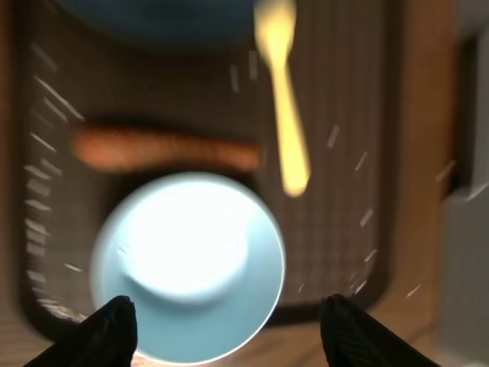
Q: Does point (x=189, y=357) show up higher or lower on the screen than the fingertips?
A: Lower
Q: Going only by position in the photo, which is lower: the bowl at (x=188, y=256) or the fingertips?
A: The fingertips
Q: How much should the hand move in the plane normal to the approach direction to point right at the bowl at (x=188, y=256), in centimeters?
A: 2.7 centimeters left / 8.6 centimeters down
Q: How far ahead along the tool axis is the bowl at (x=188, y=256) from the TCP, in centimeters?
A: Around 14.1 centimeters
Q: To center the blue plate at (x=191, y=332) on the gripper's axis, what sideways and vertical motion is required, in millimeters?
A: 24 millimeters left / 128 millimeters down
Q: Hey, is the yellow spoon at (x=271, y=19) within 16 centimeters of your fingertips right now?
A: Nope
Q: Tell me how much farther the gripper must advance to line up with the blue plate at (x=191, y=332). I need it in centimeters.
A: Around 10.7 centimeters
